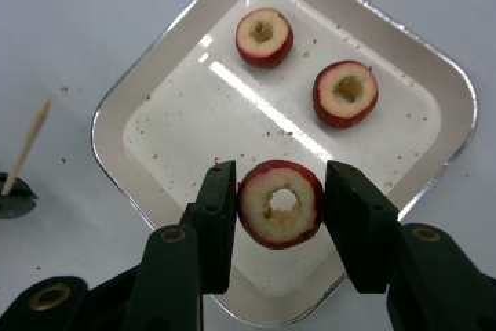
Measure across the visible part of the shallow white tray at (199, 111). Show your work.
Actual span ≈ 18.6 cm
Edges: (94, 118), (475, 101)
Apparent span = √((475 - 94)² + (118 - 101)²) = 381 px
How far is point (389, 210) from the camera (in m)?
0.066
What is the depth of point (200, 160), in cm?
16.4
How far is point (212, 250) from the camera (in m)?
0.069
